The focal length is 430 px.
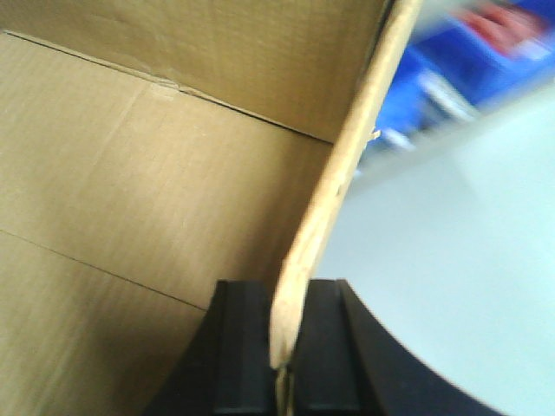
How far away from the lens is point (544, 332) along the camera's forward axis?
1.171 meters

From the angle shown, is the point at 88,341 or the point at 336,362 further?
the point at 88,341

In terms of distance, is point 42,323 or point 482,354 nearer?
point 42,323

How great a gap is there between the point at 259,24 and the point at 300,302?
0.194 meters

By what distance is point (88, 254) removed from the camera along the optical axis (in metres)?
0.293

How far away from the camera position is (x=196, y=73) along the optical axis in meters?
0.312

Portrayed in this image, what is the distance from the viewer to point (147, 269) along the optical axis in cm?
28.7

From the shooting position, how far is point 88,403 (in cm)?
25.6

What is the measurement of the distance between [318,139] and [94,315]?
0.192m

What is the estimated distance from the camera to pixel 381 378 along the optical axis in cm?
7.4

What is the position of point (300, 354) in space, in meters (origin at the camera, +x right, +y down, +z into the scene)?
(0.004, 0.030, 0.080)

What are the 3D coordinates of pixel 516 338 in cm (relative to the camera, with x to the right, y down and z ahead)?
(64.5, 39.1, 116.1)

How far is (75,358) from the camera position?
0.877 ft

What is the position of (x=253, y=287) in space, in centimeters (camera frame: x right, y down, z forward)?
(-0.5, 2.3, 10.3)

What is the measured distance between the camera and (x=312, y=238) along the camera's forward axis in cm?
10.5

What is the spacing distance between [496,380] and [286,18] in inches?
46.31

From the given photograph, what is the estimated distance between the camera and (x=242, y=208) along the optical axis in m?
0.300

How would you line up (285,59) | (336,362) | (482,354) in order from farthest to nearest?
(482,354)
(285,59)
(336,362)

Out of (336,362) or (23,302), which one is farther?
(23,302)

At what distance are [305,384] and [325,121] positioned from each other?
0.796 feet

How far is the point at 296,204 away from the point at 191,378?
0.742ft

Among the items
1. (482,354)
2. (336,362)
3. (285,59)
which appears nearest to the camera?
(336,362)
